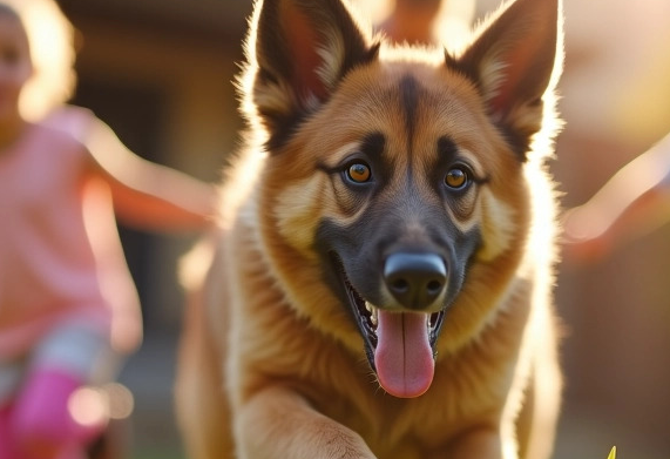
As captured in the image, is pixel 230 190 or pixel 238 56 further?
pixel 238 56

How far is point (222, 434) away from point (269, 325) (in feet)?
3.32

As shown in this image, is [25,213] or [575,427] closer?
[25,213]

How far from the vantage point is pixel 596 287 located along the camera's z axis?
1818cm

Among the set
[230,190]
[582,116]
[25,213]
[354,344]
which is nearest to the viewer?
[354,344]

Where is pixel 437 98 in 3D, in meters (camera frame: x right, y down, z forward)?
(0.28, -0.36, 3.19)

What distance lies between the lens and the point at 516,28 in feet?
10.8

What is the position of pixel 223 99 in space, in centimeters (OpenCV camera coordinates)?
(-150, -175, 1588)

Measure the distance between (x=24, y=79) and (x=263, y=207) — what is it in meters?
2.26

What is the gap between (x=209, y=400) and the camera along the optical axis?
4.21 m

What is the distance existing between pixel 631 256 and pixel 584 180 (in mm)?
1741

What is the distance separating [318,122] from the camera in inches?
128

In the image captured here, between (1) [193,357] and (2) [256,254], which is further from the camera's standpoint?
(1) [193,357]

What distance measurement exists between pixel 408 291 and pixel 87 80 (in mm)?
12983

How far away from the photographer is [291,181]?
325 cm

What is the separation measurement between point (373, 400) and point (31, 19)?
299 centimetres

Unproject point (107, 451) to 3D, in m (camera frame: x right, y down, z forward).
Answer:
(-1.07, 1.04, 5.51)

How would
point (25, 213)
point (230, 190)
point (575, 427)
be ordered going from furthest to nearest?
point (575, 427) → point (25, 213) → point (230, 190)

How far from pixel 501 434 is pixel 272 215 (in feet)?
2.93

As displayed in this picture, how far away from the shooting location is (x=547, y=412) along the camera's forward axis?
13.7ft

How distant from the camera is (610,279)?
18.0 m

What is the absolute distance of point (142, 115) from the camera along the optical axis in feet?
51.0

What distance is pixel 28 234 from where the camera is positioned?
17.2ft
